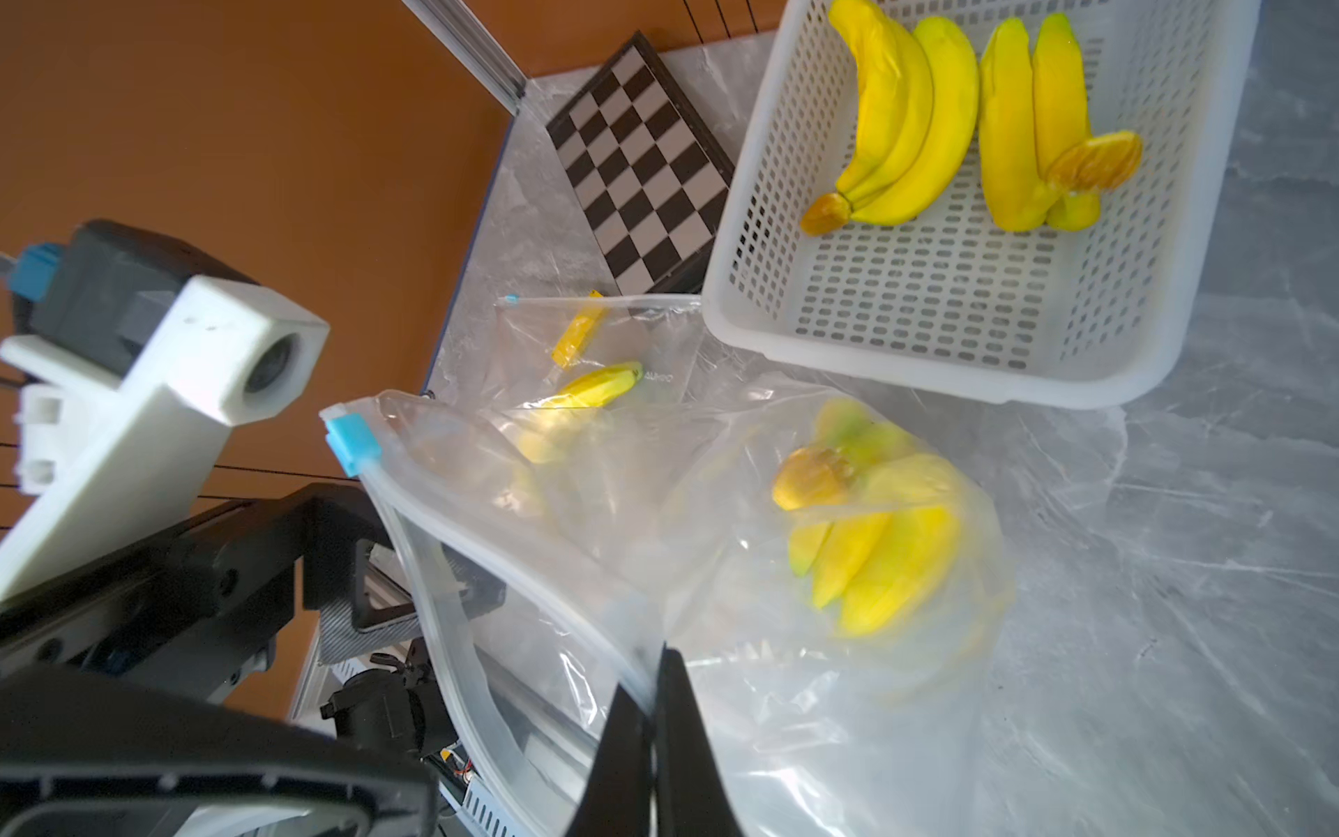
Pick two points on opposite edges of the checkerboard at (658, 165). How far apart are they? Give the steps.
Real size: about 16.7 cm
Edge pixels: (580, 202), (715, 139)
Size in pixels = sqrt((715 - 580)^2 + (202 - 139)^2) = 149 px
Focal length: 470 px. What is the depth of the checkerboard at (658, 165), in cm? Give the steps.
Distance from the camera = focal length * real size / size in pixels = 470 * 16.7 / 149 = 52.7 cm
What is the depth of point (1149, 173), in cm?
27.7
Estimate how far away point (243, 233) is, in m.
0.530
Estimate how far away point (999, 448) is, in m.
0.342
